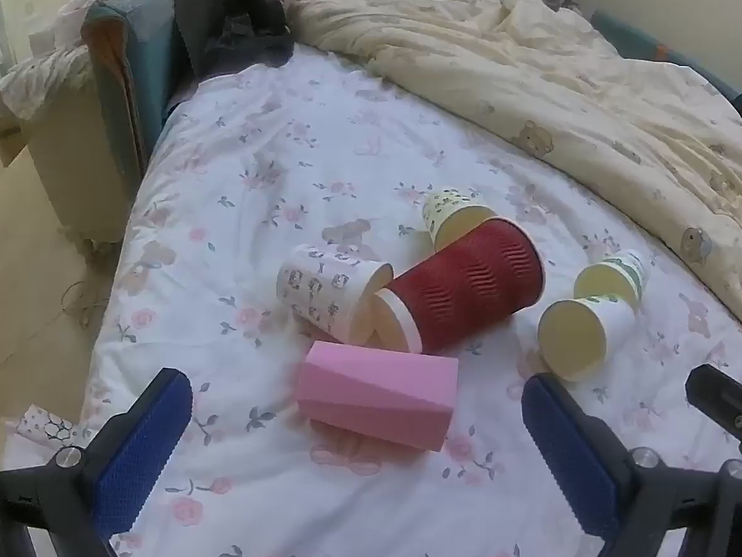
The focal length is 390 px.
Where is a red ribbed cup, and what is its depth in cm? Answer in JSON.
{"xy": [485, 276], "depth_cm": 27.8}
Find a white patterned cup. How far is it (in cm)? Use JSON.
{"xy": [326, 285], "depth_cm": 27.4}
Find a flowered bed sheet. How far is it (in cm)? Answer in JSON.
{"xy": [281, 535], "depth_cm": 18.8}
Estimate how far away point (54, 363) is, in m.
0.703
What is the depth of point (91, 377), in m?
0.242
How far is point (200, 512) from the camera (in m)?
0.192
